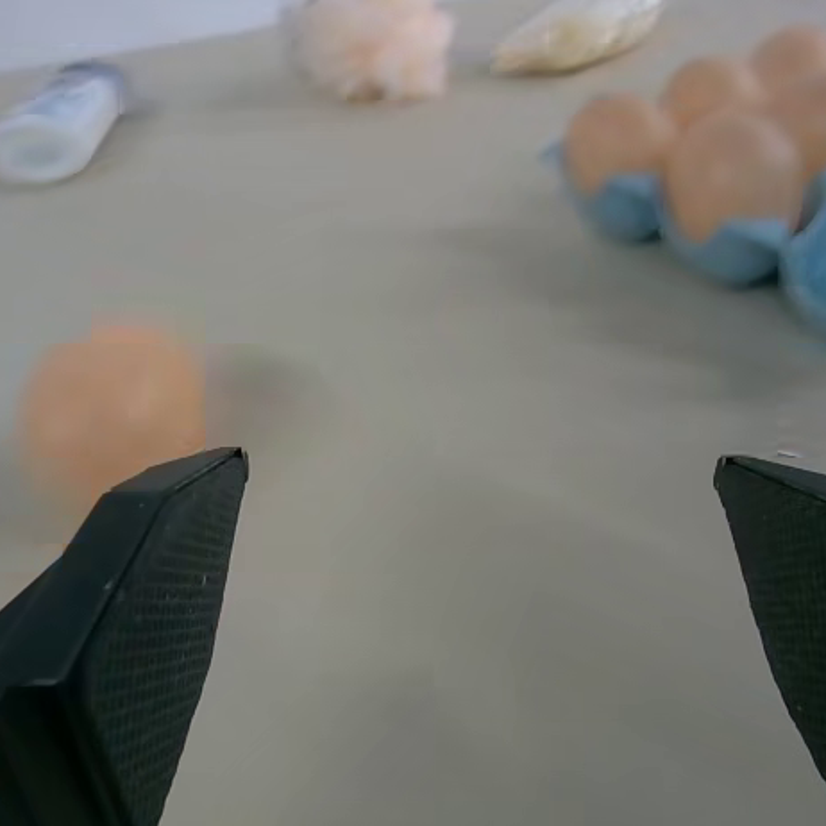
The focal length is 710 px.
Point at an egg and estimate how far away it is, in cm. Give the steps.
Location: (733, 168)
Edge pixels: (666, 182), (802, 163)
Size in the image = √((802 − 666)² + (182 − 163)²) = 137 px
Actual size ≈ 4.3 cm
Depth = focal length × actual size ÷ size in the image = 710 × 4.3 ÷ 137 = 22.3 cm
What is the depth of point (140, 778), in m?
0.066
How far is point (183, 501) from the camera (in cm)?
7.8
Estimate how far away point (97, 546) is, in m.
0.068
